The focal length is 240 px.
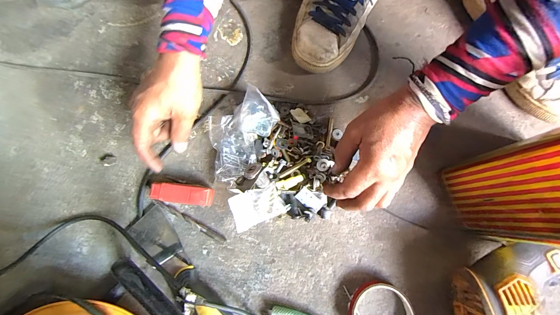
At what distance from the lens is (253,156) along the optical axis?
1.196ft

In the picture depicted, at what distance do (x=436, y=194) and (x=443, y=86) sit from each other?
0.204 meters

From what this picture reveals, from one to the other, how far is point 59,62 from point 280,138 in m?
0.415

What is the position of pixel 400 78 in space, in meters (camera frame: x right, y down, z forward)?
(0.207, -0.135, 0.414)

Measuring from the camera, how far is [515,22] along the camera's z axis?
0.185 meters

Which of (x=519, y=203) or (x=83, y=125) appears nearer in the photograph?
(x=519, y=203)

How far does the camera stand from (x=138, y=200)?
1.196 ft

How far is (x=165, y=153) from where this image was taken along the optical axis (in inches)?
14.89

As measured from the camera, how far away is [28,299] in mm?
336

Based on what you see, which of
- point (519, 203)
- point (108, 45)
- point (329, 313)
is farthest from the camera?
point (108, 45)

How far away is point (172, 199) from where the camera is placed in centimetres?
34.2

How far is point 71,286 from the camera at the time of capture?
345 mm

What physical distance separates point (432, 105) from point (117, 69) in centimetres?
47.8

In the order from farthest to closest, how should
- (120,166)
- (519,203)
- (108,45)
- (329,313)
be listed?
(108,45) → (120,166) → (329,313) → (519,203)

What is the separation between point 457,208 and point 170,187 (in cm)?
40.6

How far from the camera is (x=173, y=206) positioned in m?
0.364

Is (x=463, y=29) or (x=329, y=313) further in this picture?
(x=463, y=29)

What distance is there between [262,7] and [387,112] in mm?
329

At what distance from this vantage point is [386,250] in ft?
1.134

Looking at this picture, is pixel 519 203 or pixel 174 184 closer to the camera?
pixel 519 203

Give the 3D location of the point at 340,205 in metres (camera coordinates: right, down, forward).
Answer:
(0.080, 0.064, 0.321)

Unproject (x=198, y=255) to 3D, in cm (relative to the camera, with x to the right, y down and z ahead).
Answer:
(-11.7, 14.2, 34.8)

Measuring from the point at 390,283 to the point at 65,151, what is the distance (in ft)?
1.757
